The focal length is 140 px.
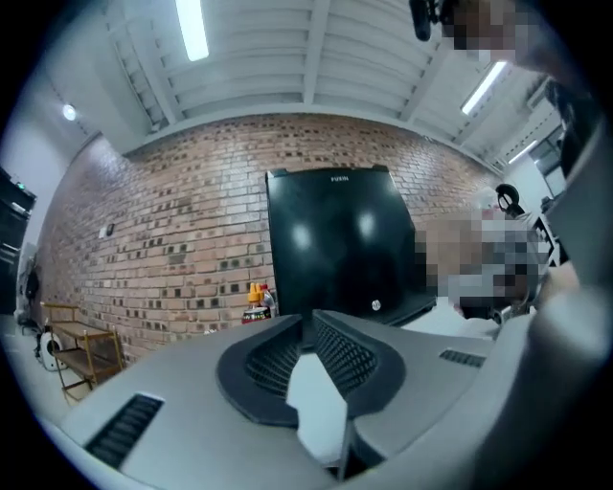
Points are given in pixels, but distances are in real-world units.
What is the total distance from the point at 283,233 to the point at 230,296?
0.50 meters

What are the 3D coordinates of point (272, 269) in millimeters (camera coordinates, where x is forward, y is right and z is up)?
(677, -173, -128)

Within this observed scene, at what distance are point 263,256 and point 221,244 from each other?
235 mm

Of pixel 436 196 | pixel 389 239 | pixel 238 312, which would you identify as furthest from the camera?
pixel 436 196

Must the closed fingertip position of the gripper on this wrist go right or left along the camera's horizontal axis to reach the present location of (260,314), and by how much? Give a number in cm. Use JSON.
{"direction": "left", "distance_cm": 10.9}

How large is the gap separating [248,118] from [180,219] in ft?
3.65

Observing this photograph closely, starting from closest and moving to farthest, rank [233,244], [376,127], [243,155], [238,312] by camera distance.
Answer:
[238,312], [233,244], [243,155], [376,127]

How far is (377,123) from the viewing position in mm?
1294

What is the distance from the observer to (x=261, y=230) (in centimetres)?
73.1

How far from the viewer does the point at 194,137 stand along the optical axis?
0.91 meters

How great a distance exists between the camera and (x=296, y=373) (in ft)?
0.64

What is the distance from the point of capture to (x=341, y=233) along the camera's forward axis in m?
0.34

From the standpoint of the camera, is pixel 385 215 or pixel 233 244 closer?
pixel 385 215

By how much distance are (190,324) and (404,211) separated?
3.305 ft

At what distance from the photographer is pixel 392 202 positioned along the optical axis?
383mm

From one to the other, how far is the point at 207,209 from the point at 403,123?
2.45 m

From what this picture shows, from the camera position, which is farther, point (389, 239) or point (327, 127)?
point (327, 127)

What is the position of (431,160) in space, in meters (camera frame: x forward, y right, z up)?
(1.242, 1.425, 0.961)

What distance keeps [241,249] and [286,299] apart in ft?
1.63

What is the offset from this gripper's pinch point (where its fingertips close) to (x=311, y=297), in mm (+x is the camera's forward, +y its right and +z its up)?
(182, -1, -60)

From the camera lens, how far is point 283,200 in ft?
1.17

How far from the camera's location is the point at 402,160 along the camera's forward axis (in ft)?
3.64

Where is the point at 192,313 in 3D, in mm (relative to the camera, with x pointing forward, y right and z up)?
(554, -563, -345)

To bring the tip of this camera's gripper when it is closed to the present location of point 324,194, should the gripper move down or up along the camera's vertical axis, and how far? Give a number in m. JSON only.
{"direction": "up", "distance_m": 0.179}

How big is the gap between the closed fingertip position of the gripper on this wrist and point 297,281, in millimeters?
195

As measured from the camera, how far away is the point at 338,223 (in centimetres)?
34.3

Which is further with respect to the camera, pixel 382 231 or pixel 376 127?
pixel 376 127
